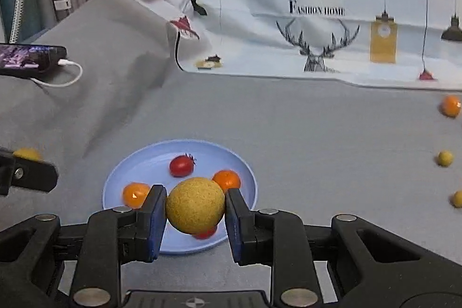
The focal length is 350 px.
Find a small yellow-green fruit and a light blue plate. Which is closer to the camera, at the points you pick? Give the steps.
Small yellow-green fruit: at (195, 205), depth ~ 12.3 cm
Light blue plate: at (148, 163), depth ~ 51.5 cm
Compare the depths: 12.3 < 51.5
Answer: small yellow-green fruit
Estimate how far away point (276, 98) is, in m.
0.655
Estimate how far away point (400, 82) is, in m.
0.646
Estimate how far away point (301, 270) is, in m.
0.067
